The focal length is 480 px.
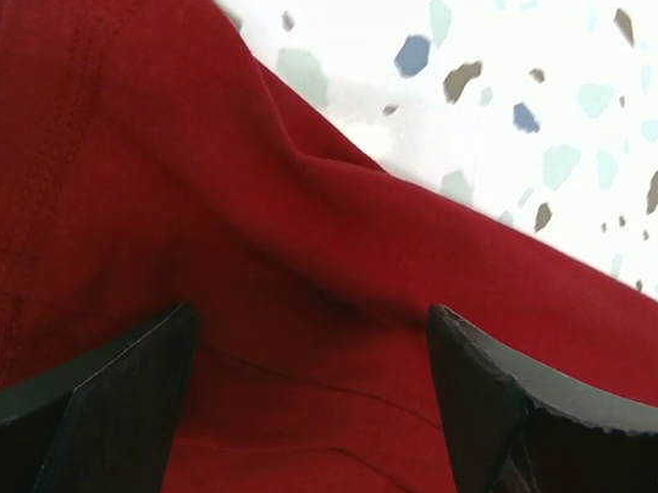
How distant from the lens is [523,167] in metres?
0.19

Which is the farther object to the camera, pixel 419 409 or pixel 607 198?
pixel 607 198

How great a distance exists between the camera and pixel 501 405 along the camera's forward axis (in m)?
0.09

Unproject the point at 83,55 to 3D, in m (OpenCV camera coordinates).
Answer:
(-0.065, -0.051, 0.125)

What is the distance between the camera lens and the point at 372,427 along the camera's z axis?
0.18 meters

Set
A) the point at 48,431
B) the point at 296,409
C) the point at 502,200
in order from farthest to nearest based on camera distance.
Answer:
the point at 502,200 > the point at 296,409 > the point at 48,431

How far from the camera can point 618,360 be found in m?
0.22

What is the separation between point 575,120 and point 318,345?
14.3 cm

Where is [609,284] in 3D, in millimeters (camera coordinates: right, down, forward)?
(128, 18, 214)

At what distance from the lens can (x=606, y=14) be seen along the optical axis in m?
0.19

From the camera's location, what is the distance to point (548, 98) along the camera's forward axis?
0.19 metres

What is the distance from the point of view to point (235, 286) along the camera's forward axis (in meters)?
0.15

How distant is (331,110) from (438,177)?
1.96 inches

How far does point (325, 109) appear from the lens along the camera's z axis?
15.8 centimetres

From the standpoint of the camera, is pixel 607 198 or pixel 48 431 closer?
pixel 48 431

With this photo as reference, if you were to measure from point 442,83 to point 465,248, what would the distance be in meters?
0.06

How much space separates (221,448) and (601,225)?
18.8 cm

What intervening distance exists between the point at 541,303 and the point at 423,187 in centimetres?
7.6

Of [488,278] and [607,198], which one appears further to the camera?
[607,198]

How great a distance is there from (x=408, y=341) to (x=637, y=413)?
0.11 m

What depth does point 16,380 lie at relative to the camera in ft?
0.45

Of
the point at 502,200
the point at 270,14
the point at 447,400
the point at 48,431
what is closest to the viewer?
the point at 48,431

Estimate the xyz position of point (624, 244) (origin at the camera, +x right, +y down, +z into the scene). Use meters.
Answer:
(0.142, -0.001, 0.225)
